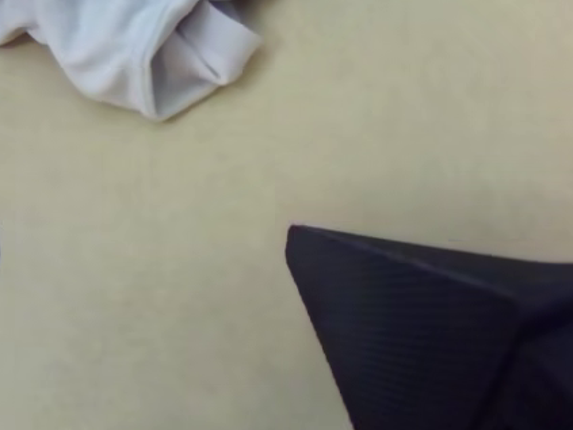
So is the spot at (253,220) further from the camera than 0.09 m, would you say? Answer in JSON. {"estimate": true}
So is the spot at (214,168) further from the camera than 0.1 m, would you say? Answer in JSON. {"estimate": true}
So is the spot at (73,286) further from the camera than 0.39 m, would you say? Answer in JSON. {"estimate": false}
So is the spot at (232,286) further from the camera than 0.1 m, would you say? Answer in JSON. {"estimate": true}
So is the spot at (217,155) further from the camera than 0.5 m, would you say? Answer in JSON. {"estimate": false}
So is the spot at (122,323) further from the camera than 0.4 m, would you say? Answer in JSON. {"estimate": false}
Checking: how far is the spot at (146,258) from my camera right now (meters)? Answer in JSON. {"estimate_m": 0.219}
